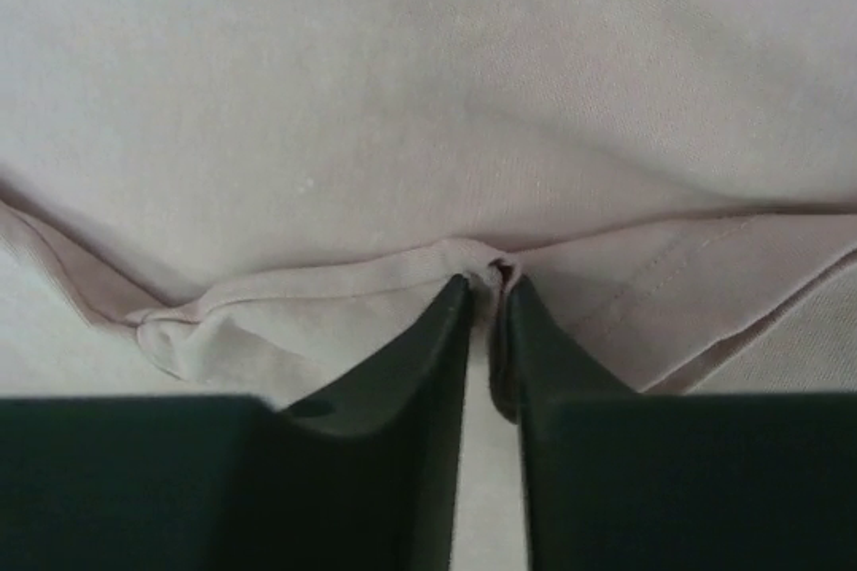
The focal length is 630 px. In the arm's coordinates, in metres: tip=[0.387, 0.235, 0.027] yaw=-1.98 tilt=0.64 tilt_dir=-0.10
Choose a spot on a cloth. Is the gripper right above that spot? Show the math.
Cloth: pixel (676, 67)
Going straight down, the gripper lands at: (487, 287)
Offset right in the image: about 0.041 m
Offset up in the image: about 0.052 m
Image right, in the arm's axes = (cos(yaw), sin(yaw)) = (cos(-1.98), sin(-1.98)) = (-0.398, -0.917)
Image up, in the arm's axes = (-sin(yaw), cos(yaw)) = (0.917, -0.398)
Move = offset right * image right + offset up * image up = 0.041 * (-0.398, -0.917) + 0.052 * (0.917, -0.398) = (0.031, -0.058) m
Target = tip + move = (0.387, 0.235) + (0.031, -0.058) = (0.418, 0.177) m
Distance to move = sqrt(0.031^2 + (-0.058)^2) = 0.066 m
Lined up (within 0.02 m)? 0.066 >= 0.02, so no
